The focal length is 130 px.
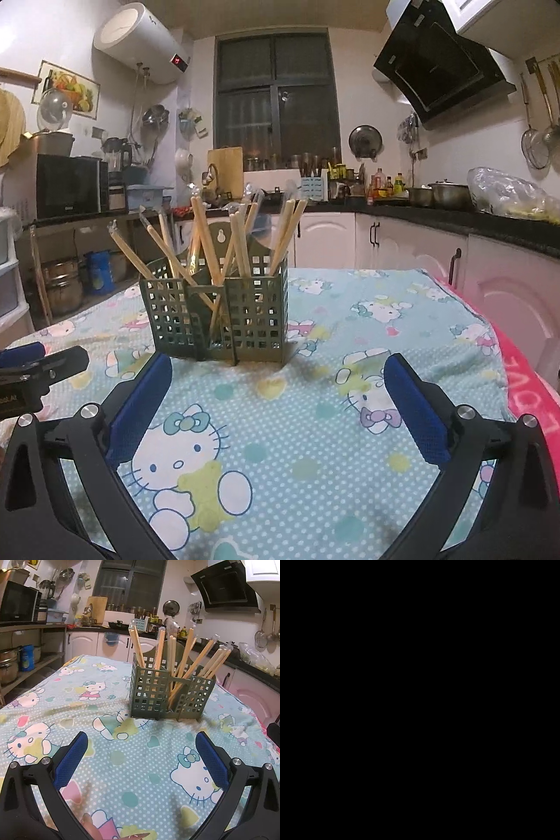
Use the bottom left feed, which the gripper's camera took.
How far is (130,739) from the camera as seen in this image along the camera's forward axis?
214 millimetres

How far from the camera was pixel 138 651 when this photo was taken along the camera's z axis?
20.3 cm

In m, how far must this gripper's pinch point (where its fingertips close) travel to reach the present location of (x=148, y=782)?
0.078

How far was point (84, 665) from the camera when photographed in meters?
0.519

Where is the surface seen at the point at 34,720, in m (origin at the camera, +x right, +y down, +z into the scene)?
(-0.201, 0.039, 0.192)

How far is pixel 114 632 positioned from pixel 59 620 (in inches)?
27.43

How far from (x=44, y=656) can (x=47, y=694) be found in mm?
1252

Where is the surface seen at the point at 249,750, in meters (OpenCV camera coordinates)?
(0.252, 0.119, 0.212)

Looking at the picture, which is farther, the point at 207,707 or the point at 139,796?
the point at 207,707

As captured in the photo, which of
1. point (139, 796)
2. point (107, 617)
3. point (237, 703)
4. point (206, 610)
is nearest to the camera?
point (139, 796)

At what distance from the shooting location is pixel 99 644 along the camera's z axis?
1.475 m

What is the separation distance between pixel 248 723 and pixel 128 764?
14.96 inches

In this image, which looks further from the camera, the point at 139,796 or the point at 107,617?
the point at 107,617

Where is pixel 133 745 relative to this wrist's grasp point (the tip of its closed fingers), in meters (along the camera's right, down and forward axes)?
(-0.011, 0.040, 0.073)

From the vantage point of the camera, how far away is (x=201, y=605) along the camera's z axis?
4.879 ft

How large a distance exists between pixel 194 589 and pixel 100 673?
2.418m

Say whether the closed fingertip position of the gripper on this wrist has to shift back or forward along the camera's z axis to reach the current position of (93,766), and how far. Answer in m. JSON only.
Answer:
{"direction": "forward", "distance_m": 0.022}

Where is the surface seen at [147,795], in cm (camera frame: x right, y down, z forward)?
(0.9, 11.7, 13.1)

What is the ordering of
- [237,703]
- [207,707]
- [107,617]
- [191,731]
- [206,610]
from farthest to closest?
1. [107,617]
2. [206,610]
3. [237,703]
4. [207,707]
5. [191,731]

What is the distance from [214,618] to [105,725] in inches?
72.36

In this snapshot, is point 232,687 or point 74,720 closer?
point 74,720

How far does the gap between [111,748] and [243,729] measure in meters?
0.345

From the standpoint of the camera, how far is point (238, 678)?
0.557m

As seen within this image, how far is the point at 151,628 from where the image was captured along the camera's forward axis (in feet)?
6.207

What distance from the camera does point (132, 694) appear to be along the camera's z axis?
0.249 metres

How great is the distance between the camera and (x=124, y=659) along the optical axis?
163.5cm

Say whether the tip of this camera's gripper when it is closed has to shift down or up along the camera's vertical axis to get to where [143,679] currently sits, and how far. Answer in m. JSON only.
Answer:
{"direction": "up", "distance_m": 0.068}
